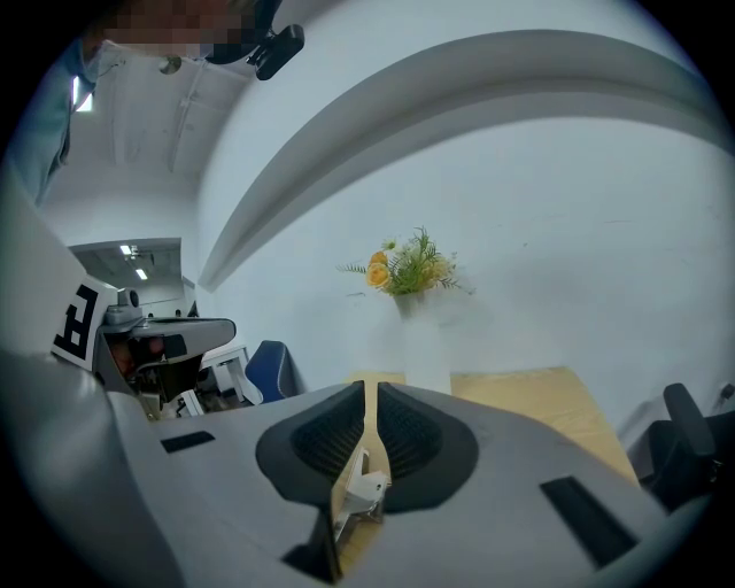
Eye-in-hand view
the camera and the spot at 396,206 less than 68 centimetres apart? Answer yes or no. yes
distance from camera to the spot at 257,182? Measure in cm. The camera is 57.5 centimetres from the spot at 257,182.
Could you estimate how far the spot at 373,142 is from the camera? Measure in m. The spot at 373,142 sits about 0.472 metres away.
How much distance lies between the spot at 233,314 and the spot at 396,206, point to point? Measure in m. Around 1.613 metres, point to point.
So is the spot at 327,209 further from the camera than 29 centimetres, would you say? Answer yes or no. yes
